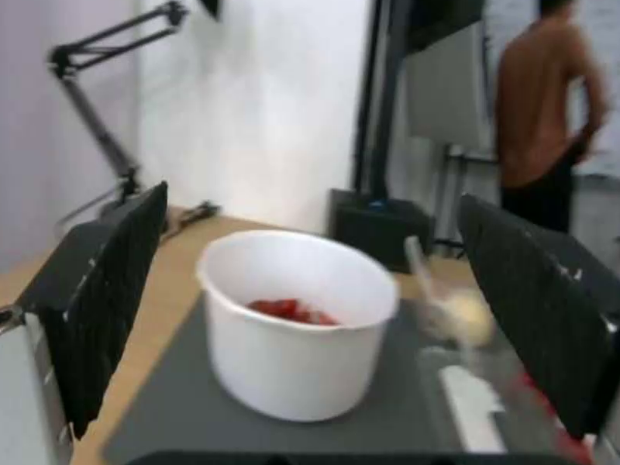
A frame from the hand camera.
14 centimetres of clearance, enough for the bowl?

No.

Work out how far the bowl is from the camera's viewpoint.

35.0 centimetres.

